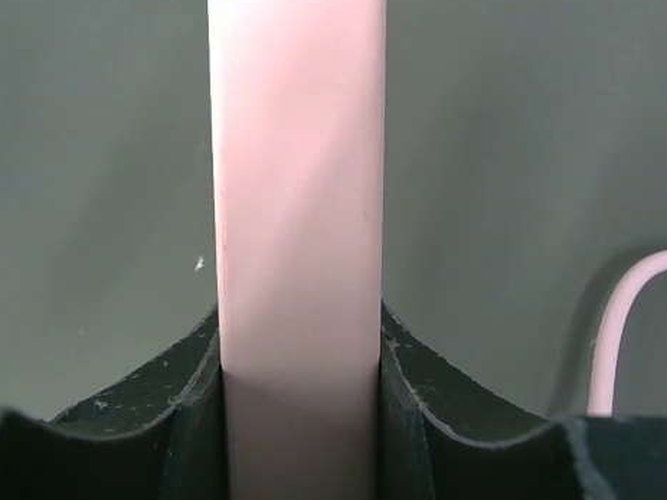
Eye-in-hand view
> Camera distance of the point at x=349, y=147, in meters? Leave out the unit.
0.087
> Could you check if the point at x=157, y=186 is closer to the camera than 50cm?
yes
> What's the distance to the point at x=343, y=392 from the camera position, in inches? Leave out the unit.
3.8
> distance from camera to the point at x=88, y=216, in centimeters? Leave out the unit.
28.7
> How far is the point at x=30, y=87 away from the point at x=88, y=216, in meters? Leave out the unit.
0.091
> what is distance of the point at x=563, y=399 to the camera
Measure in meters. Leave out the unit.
0.223
